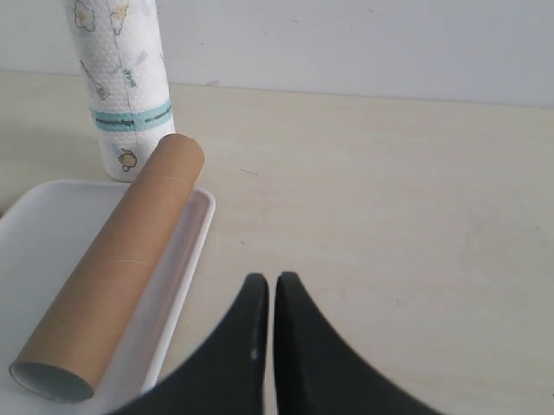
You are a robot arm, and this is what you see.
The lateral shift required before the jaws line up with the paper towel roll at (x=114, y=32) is 13.9 centimeters left.
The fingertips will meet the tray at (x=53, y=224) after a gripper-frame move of 20.8 centimeters left, 10.3 centimeters down and 27.4 centimeters forward.
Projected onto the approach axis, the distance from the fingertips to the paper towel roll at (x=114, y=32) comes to 30.7 centimeters.
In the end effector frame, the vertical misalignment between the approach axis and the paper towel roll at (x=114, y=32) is 6.9 centimeters up.
